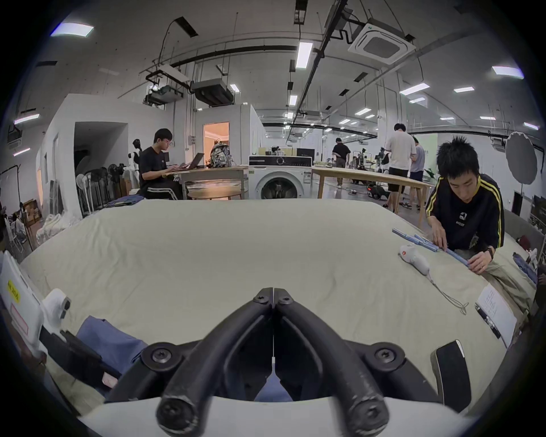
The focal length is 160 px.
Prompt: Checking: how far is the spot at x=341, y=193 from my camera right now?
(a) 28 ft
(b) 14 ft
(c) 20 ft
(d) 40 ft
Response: b

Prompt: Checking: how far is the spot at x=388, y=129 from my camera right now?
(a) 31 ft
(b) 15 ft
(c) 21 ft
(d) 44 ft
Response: b

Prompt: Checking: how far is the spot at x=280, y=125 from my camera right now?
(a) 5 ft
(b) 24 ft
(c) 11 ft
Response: b

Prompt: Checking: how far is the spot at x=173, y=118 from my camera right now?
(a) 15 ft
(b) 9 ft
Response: a

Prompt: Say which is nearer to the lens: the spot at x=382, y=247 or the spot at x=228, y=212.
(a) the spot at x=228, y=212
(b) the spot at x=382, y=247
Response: b

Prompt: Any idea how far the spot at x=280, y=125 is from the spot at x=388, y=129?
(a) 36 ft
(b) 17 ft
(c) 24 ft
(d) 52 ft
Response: b

